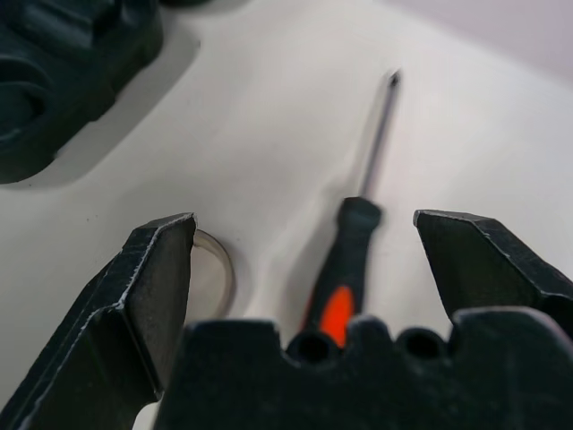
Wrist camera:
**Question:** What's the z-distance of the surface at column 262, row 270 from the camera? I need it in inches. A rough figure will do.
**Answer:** 6

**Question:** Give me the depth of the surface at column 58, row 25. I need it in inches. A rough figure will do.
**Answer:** 7

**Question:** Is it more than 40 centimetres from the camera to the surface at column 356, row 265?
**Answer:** no

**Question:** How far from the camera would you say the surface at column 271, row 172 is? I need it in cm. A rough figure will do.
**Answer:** 17

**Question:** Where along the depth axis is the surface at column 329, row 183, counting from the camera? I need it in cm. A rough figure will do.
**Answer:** 17

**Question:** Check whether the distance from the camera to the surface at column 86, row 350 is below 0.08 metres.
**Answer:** yes

